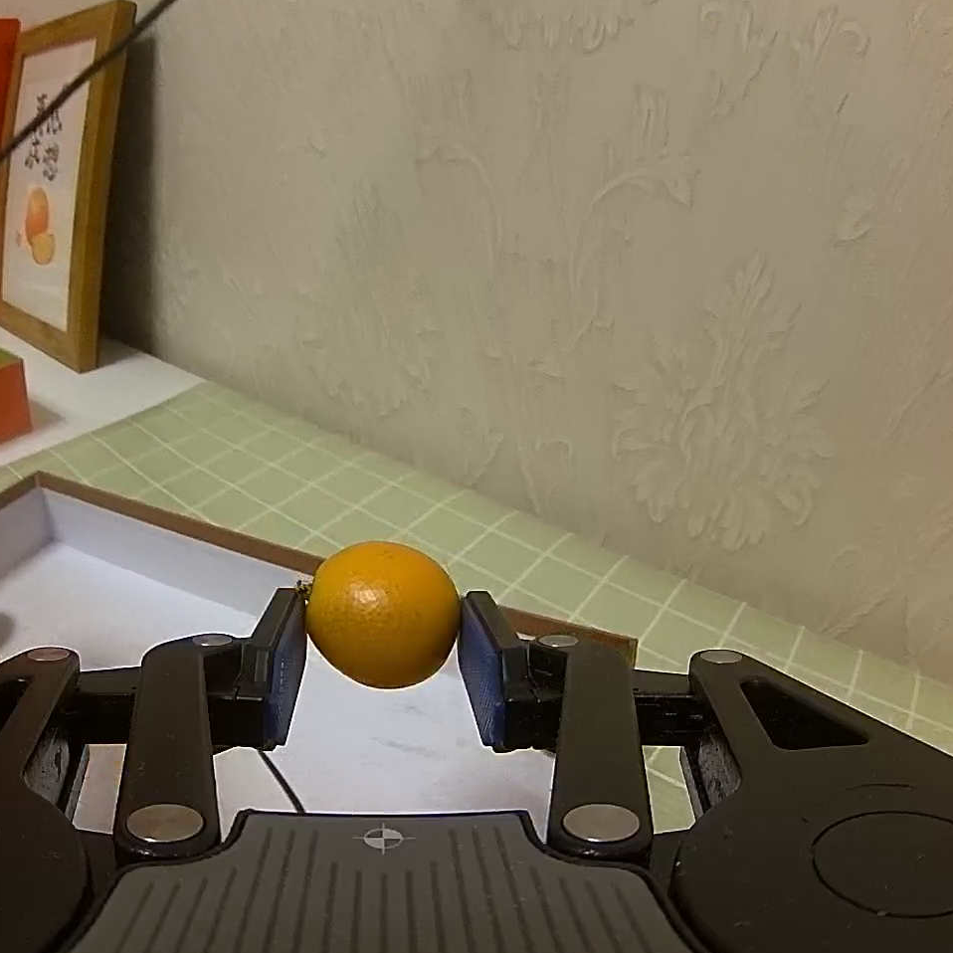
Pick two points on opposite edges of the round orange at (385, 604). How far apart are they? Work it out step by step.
Actual span ≈ 2.9 cm
Opposite edges: (359, 684), (405, 545)
Span in the image = √((405 − 359)² + (684 − 545)²) = 146 px
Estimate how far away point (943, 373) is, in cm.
29.6
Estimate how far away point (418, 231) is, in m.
0.484
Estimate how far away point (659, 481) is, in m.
0.424
